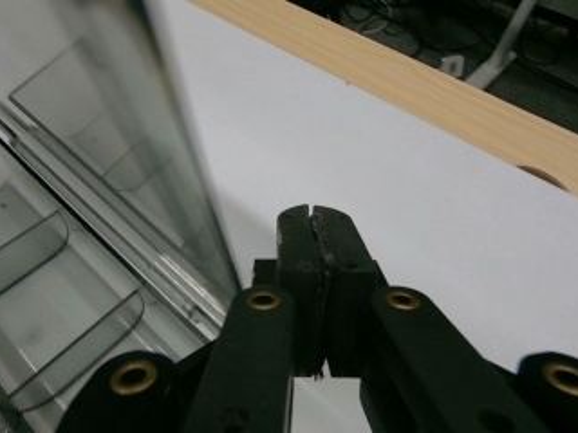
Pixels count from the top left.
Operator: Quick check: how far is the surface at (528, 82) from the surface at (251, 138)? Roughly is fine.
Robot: I'd say 159 centimetres.
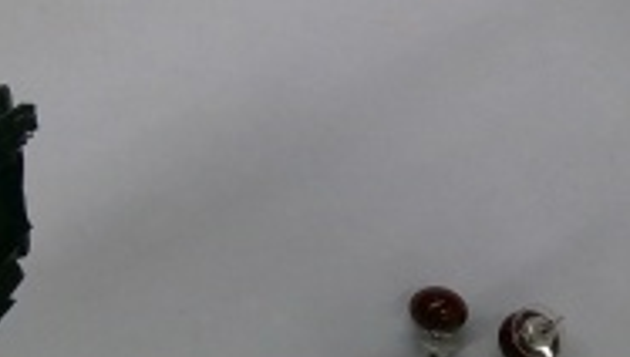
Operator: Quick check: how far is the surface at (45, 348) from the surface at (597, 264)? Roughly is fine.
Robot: I'd say 12 centimetres.
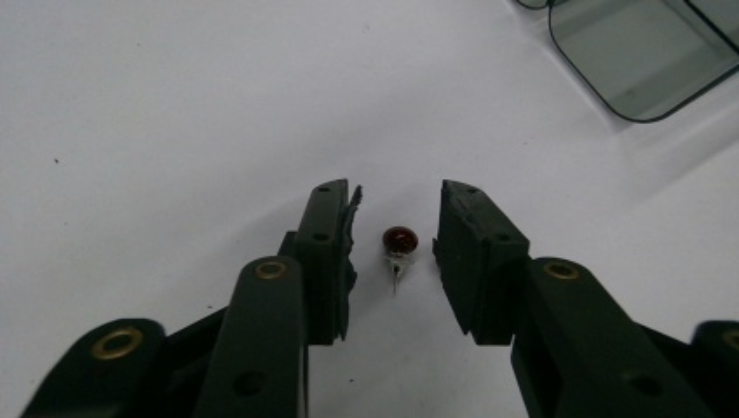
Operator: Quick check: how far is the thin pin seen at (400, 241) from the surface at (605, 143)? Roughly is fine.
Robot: I'd say 9 centimetres.
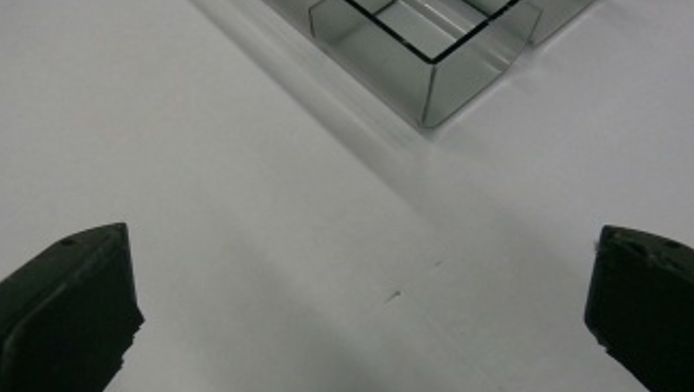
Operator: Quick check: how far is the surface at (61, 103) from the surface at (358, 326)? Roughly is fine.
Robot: I'd say 16 centimetres.
